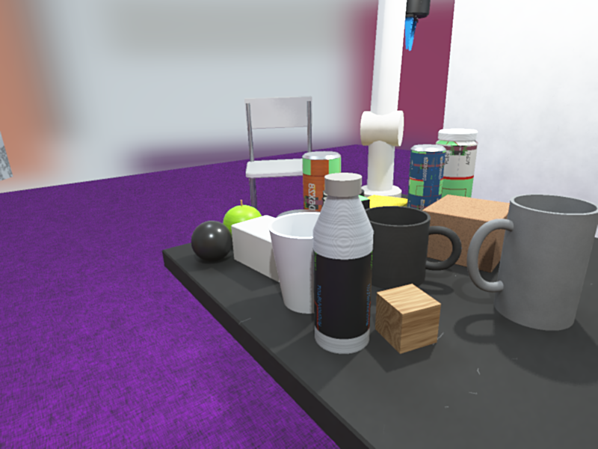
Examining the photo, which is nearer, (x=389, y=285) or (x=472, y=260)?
(x=472, y=260)

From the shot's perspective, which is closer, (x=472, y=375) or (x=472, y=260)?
(x=472, y=375)

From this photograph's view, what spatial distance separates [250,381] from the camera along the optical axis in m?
1.18

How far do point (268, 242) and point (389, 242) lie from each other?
142 mm

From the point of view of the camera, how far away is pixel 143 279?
1873 millimetres

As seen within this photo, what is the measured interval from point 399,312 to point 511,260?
0.432 feet

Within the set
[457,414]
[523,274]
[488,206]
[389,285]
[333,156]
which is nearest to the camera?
[457,414]

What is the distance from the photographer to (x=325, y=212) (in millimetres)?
302

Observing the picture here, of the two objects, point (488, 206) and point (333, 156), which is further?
point (333, 156)

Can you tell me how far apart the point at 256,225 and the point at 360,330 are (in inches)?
9.01

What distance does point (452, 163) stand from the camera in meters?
0.62

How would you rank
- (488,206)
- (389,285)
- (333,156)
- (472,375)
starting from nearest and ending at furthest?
1. (472,375)
2. (389,285)
3. (488,206)
4. (333,156)

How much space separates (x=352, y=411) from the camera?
267 millimetres

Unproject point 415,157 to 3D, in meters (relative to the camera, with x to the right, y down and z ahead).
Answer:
(0.184, -0.105, 0.583)

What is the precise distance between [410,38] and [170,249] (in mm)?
783

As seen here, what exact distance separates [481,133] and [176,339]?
47.96 inches

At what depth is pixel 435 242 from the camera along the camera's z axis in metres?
0.50

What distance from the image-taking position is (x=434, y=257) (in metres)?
0.51

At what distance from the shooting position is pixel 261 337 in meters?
0.35

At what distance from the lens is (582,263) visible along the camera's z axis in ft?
1.08

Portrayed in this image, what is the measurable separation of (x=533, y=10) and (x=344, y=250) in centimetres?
75.6

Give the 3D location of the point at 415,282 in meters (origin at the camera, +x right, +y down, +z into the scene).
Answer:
(0.137, 0.068, 0.433)

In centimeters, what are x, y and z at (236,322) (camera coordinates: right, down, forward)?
(-6.4, 10.1, 38.2)
